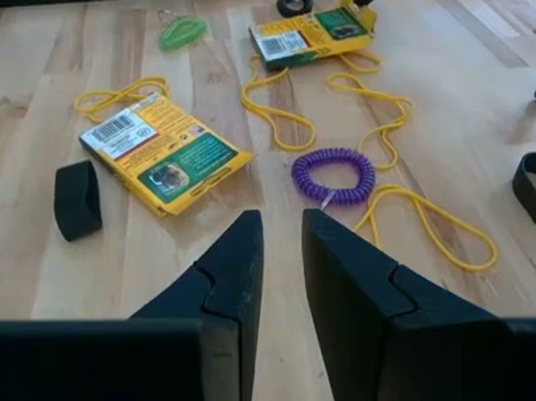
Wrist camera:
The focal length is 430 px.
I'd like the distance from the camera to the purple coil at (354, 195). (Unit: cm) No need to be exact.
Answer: The z-distance from the camera to the purple coil at (354, 195) is 27cm.
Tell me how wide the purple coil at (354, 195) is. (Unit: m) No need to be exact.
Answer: A grasp on the purple coil at (354, 195) requires a jaw opening of about 0.06m.
